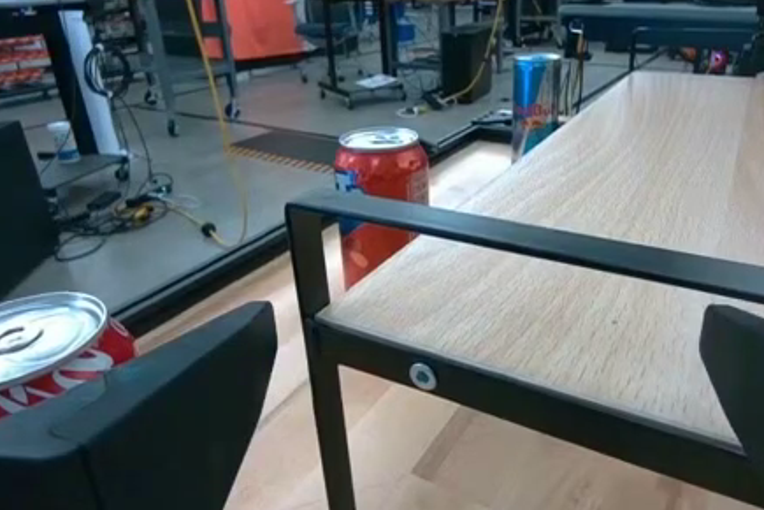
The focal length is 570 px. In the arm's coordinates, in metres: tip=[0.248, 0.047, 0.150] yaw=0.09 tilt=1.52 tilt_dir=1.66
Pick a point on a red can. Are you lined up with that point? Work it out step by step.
Red can: pixel (4, 364)
Spot straight below the gripper: (487, 427)
Gap right in the picture ≈ -0.146 m
Gap up in the picture ≈ 0.051 m
Picture right, in the arm's axes = (cos(yaw), sin(yaw)) = (cos(0.09), sin(0.09)) = (0.996, 0.090)
Picture up, in the arm's axes = (-sin(yaw), cos(yaw)) = (-0.090, 0.996)
Move = gap right · picture right + gap up · picture up = -0.146 · (0.996, 0.090) + 0.051 · (-0.090, 0.996) = (-0.150, 0.038) m
New position = tip + move = (0.248, 0.047) + (-0.150, 0.038) = (0.098, 0.085) m
Length of the move = √((-0.150)² + 0.038²) = 0.155 m
Lined up (within 0.02 m)? 0.155 ≥ 0.02, so no
